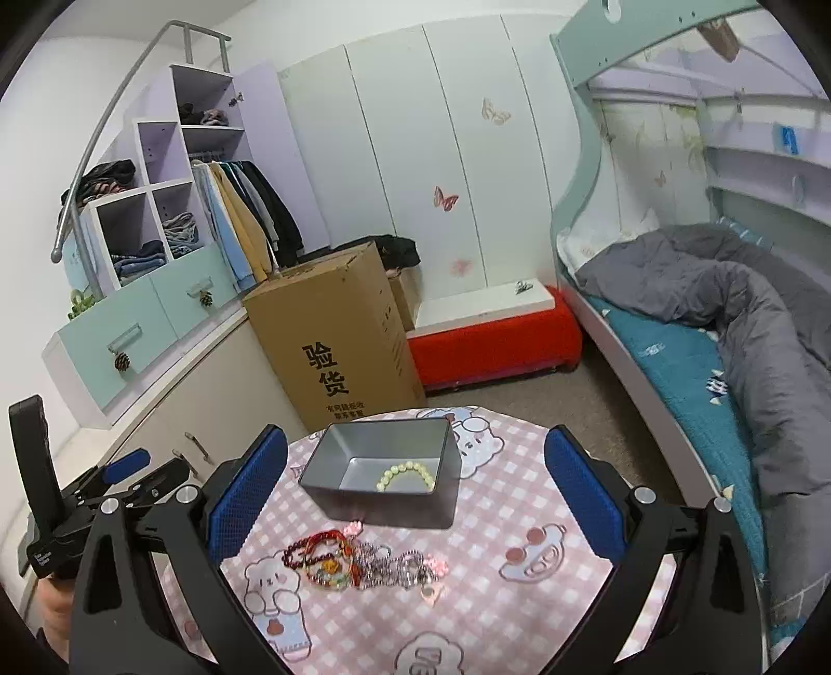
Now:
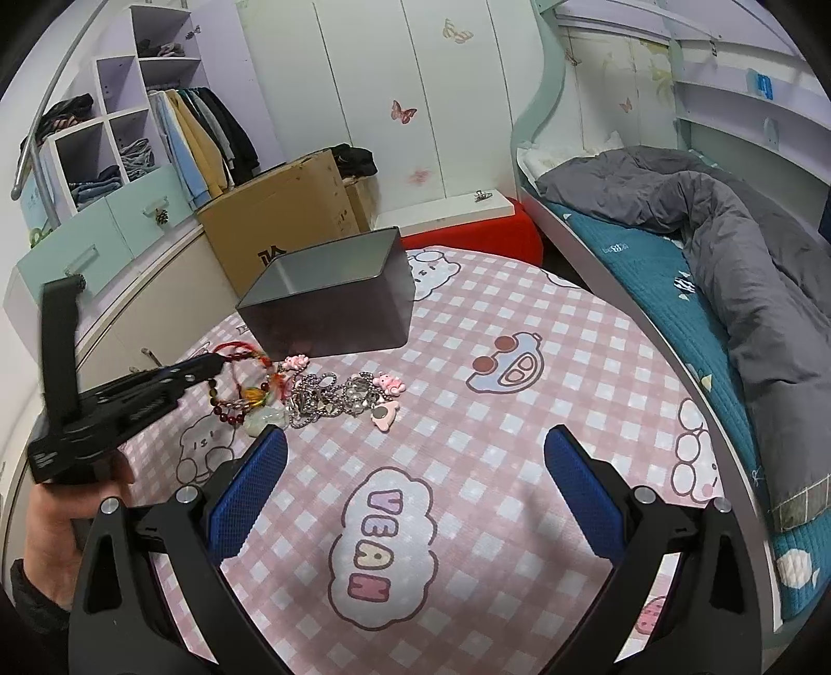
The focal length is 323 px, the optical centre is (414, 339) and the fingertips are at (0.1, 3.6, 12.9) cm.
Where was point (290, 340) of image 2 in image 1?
[348, 505]
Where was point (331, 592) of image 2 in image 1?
out of view
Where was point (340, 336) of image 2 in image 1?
[395, 512]
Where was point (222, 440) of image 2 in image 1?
[287, 584]
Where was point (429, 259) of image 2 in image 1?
[475, 429]
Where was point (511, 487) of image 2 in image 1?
[521, 653]
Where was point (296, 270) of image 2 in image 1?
[354, 440]
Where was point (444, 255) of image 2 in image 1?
[489, 425]
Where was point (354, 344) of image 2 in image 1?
[406, 521]
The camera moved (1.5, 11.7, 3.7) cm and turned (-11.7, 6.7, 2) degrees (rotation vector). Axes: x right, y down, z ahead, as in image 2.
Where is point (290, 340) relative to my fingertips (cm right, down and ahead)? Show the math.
Same point in image 1: (348, 505)
Lens distortion: too large to triangulate
Estimated depth ~ 27.4 cm
Right of the camera ~ -11.2 cm
Down from the camera ~ 0.2 cm
Offset = (right, down, depth) - fingertips = (-11.2, 0.2, 27.4) - (0.1, 3.6, 12.9) = (-11.3, -3.4, 14.5) cm
Is that point where the fingertips would close? no
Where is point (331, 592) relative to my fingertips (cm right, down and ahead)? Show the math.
Same point in image 1: out of view, so can't triangulate
Estimated depth ~ 12.9 cm
Right of the camera ~ -4.5 cm
Down from the camera ~ 13.7 cm
Offset = (right, down, depth) - fingertips = (-4.5, 13.7, 12.9) - (0.1, 3.6, 12.9) = (-4.6, 10.1, 0.0) cm
Is that point where the fingertips would close? no
